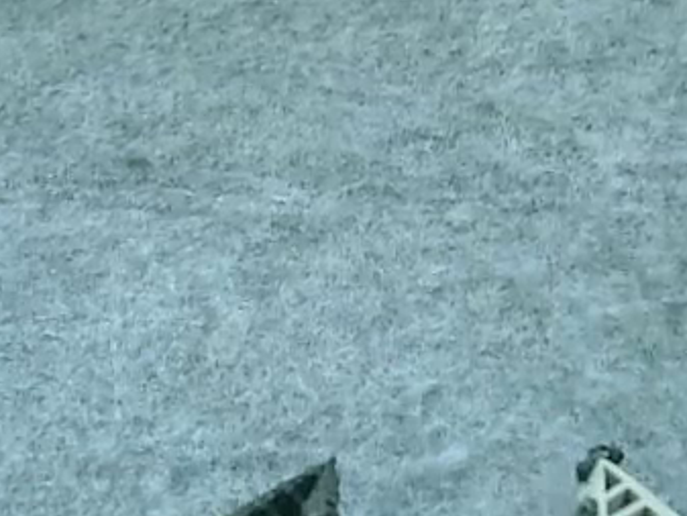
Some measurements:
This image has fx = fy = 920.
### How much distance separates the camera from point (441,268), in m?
Estimated at 0.190 meters.

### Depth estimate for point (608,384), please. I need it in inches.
About 6.7 inches.

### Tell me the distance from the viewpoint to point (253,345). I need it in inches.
The depth is 7.6 inches.

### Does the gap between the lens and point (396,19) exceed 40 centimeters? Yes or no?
no

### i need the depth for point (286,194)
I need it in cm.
Maybe 21.0 centimeters.

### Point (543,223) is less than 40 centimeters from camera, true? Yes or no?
yes

